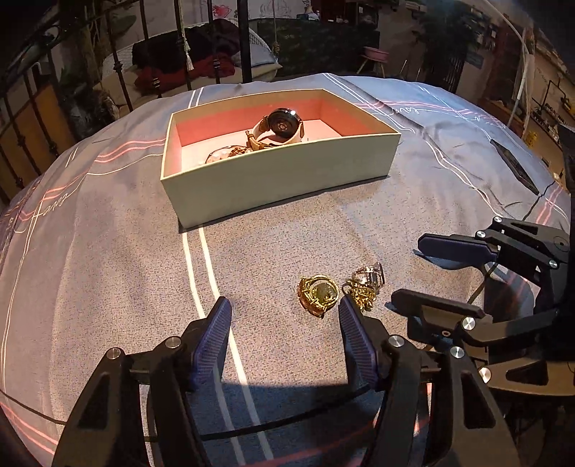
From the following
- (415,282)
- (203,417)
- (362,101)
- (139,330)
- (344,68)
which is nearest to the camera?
(203,417)

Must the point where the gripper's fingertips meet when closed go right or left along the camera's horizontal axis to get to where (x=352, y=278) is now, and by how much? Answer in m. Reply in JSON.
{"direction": "right", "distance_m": 0.039}

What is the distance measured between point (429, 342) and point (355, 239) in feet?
0.281

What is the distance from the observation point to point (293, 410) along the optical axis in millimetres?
84

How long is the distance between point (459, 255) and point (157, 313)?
0.197 m

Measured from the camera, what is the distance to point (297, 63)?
5.926ft

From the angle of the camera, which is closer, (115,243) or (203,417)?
(203,417)

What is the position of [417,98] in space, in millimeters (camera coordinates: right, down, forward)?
(304, -334, 366)

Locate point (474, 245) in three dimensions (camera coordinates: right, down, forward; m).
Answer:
(0.119, 0.002, 0.103)

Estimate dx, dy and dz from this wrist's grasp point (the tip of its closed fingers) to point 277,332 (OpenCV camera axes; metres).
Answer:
(-0.005, 0.013, -0.019)

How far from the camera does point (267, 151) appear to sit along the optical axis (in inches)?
5.24

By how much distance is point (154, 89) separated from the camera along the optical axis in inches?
33.38

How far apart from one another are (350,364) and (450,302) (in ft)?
0.200

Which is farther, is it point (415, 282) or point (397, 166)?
point (397, 166)

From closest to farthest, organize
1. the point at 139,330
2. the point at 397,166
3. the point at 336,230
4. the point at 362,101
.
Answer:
the point at 139,330 → the point at 336,230 → the point at 397,166 → the point at 362,101

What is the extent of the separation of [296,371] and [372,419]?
0.048 meters

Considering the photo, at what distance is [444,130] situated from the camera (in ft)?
0.881

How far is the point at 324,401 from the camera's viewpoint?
0.285 ft

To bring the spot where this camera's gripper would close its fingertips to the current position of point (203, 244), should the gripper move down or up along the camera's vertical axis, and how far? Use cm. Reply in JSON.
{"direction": "up", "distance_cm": 3.3}

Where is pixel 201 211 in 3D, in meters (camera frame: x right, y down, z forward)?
(-0.061, -0.022, 0.149)

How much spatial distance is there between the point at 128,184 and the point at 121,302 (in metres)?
0.139

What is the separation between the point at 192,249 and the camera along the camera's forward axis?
5.66 inches

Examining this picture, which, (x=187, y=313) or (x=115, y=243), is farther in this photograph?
(x=115, y=243)

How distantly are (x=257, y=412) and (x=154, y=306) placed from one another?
0.087 m

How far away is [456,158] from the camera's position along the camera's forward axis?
0.232 m

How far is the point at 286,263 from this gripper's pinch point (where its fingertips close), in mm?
23

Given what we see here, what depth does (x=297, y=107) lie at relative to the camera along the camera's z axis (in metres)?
0.252
